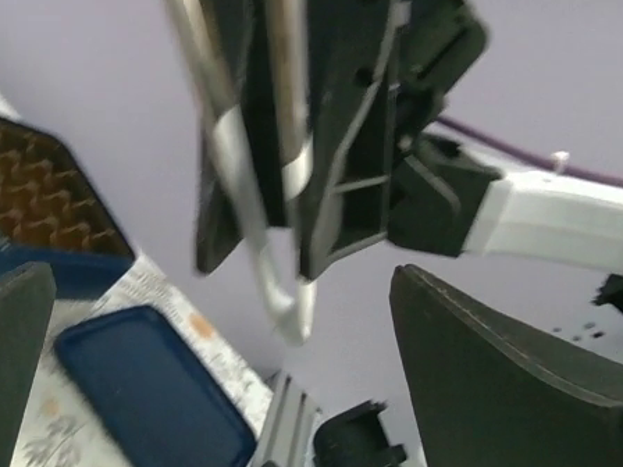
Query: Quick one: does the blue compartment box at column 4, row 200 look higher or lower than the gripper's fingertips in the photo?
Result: higher
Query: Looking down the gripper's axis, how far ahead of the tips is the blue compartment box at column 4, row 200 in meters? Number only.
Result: 0.247
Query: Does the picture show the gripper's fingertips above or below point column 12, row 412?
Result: above
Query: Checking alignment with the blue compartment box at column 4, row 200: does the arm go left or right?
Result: left
